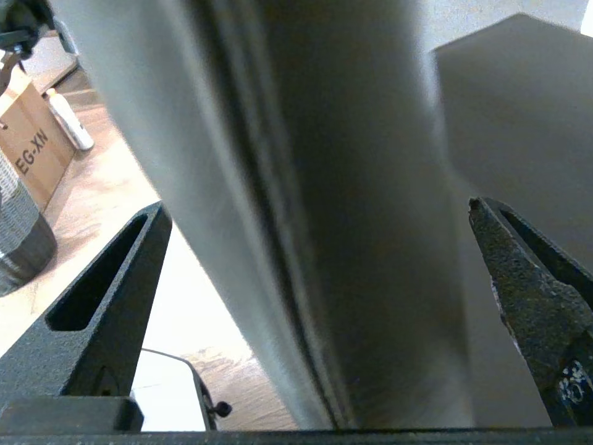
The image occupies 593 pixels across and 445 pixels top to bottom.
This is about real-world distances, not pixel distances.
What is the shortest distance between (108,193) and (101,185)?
77 millimetres

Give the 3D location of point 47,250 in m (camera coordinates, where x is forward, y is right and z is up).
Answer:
(1.209, -0.765, -0.086)

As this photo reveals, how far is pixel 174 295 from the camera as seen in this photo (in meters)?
0.994

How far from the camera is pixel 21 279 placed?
115.9cm

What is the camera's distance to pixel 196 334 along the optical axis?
90.2 cm

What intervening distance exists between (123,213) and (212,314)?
592 mm

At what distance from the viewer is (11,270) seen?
1.113 m

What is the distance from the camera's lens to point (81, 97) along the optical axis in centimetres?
224.2

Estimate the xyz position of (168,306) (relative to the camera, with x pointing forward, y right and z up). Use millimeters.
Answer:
(974, -315, -205)

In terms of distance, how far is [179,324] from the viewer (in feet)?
3.043

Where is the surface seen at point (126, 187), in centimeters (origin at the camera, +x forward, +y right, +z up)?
(142.7, -61.1, 12.5)

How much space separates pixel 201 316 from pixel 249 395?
0.774 ft

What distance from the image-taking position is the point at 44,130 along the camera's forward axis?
5.134ft

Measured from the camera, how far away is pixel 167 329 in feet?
3.036

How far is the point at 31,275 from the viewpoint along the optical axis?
3.853 ft
